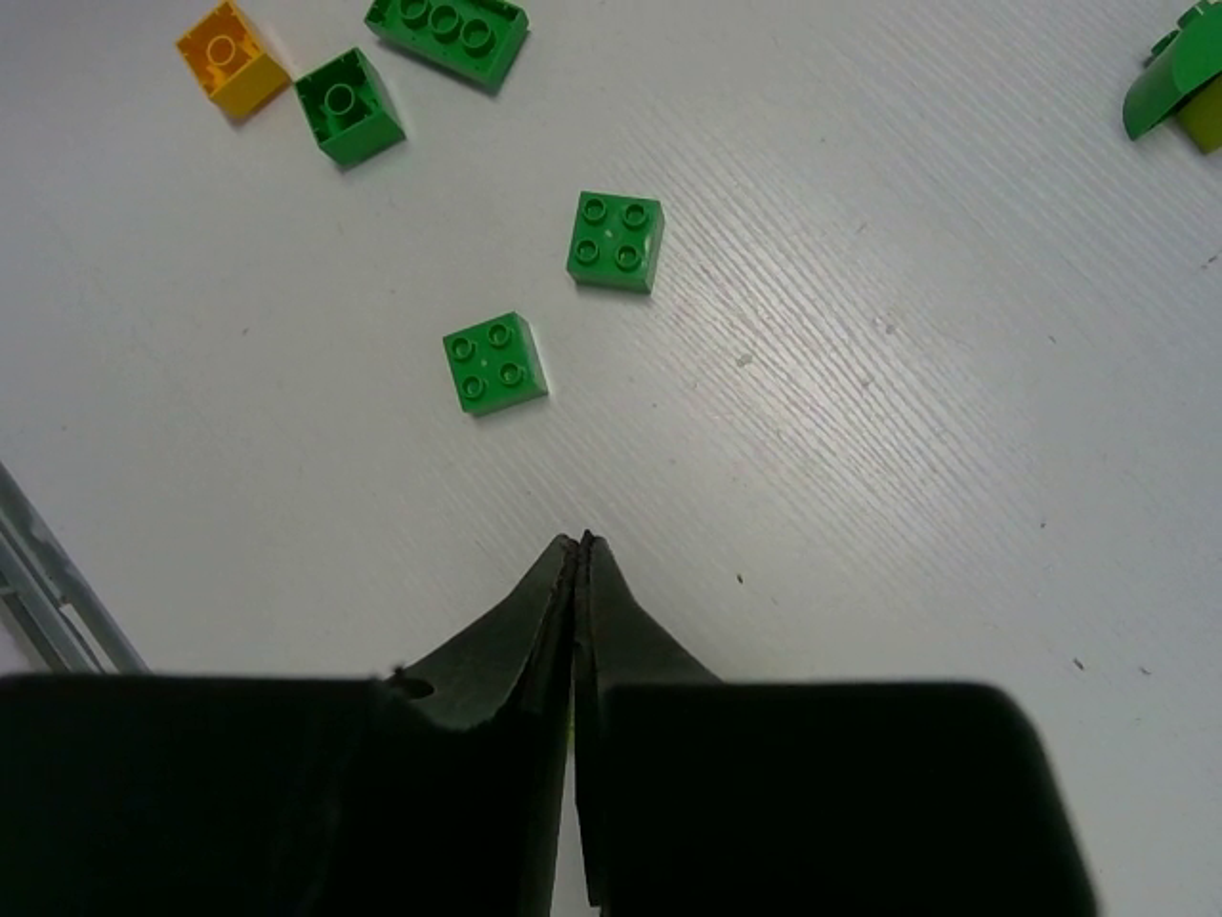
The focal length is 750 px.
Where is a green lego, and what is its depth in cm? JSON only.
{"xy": [617, 230], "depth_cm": 28.6}
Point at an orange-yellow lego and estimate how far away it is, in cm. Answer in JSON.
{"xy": [226, 58], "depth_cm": 32.4}
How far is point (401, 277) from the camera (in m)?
0.32
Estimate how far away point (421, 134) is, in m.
0.32
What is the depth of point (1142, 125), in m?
0.27
